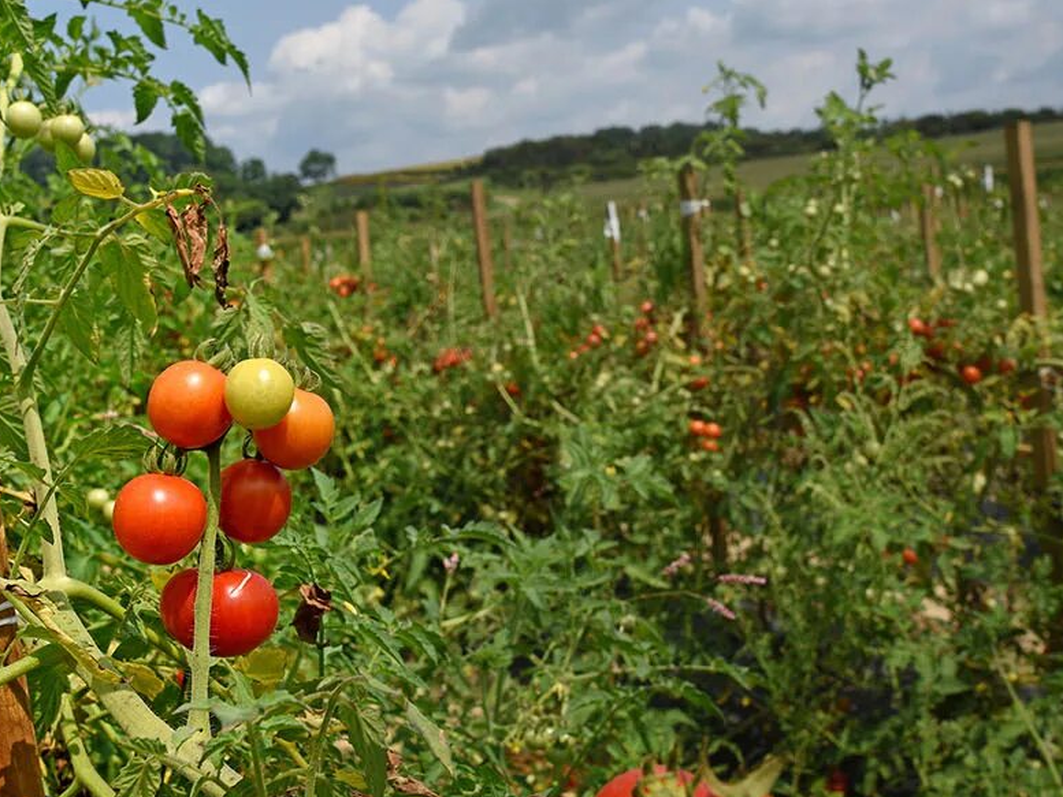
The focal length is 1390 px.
Along its longest axis, how long is the cluster of tomatoes at column 241, row 496? Give it in meters. Just the number. 0.112
The cluster of tomatoes at column 241, row 496 — how wide is it in reality? Give it in meters. Just the number. 0.062
Which object lies further away from the lens, the cluster of tomatoes at column 241, row 496 or the wooden stake at column 1030, row 272? wooden stake
